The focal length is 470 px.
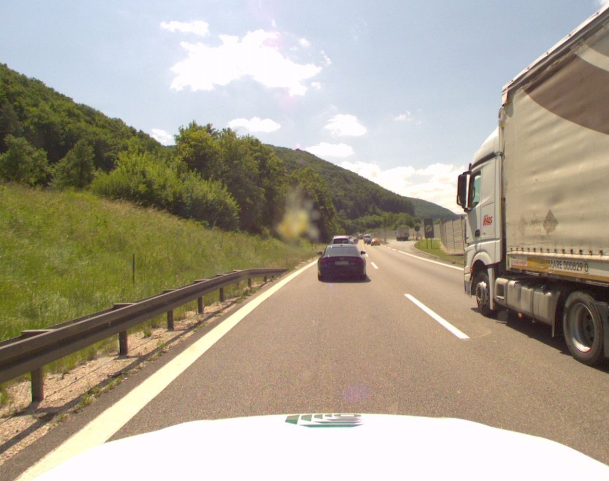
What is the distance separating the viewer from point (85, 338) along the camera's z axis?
5.16m

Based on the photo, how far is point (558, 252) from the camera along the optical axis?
19.9ft

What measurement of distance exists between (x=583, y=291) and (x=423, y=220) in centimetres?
4798

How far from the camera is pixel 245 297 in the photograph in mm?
12992

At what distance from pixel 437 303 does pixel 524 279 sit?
375 cm

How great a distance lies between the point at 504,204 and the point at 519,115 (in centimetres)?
156

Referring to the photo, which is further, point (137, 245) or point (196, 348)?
point (137, 245)

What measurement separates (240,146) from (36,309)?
148ft

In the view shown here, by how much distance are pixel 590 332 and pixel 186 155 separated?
164 feet

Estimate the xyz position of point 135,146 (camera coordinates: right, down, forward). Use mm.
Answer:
(-14563, -7980, 40773)

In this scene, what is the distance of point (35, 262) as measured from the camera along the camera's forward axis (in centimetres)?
1114

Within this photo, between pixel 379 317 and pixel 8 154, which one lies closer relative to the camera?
pixel 379 317

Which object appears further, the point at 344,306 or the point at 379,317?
the point at 344,306

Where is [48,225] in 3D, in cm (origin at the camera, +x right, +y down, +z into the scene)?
(-756, -44, 1402)

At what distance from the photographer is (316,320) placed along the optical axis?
9.08m

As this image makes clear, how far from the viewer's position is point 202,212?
4182 cm

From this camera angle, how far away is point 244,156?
52.8 meters

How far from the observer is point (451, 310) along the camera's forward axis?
33.1ft

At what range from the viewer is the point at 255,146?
64.1m

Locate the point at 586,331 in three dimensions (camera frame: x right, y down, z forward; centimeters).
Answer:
(343, 109, 558)

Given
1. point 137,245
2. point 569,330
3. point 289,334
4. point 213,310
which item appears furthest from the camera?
point 137,245

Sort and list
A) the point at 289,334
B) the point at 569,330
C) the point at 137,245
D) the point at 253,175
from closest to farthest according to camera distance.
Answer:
the point at 569,330, the point at 289,334, the point at 137,245, the point at 253,175

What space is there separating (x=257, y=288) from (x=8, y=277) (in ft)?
23.6
